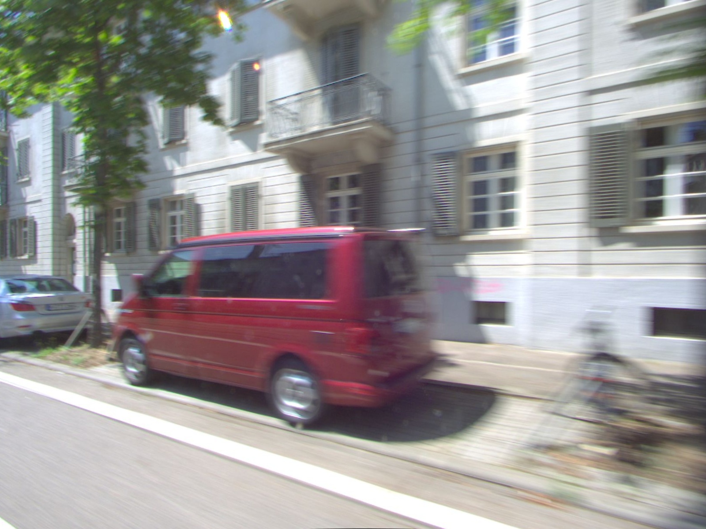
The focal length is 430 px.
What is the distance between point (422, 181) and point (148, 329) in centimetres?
611

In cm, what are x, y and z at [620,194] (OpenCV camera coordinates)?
(443, -112, 708)

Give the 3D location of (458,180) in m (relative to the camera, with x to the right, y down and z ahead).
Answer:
(2.16, -1.66, 8.84)

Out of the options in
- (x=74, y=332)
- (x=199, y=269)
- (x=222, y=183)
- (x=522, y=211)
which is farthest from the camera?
(x=222, y=183)

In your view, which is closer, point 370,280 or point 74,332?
point 370,280

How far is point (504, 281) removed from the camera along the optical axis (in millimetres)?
8369

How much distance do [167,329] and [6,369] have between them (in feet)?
12.8

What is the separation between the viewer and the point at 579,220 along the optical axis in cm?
747

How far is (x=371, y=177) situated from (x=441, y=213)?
75.9 inches

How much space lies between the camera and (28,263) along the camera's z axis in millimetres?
19602

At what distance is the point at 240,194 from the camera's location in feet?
42.3

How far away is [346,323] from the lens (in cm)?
400

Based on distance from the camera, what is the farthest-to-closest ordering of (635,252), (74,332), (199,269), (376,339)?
(74,332), (635,252), (199,269), (376,339)

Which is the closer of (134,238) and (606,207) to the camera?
(606,207)

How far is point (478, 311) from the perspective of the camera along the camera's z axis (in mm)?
8878

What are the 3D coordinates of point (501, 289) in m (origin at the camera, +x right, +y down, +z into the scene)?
(2.91, 0.47, 8.40)

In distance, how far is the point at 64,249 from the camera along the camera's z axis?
1851 cm

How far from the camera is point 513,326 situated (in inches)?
323

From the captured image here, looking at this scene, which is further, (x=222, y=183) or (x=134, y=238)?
(x=134, y=238)

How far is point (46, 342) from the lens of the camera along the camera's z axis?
9730mm

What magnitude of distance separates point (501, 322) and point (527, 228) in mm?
1845

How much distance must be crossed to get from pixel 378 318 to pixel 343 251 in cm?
71

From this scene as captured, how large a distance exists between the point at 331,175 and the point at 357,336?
7.44m
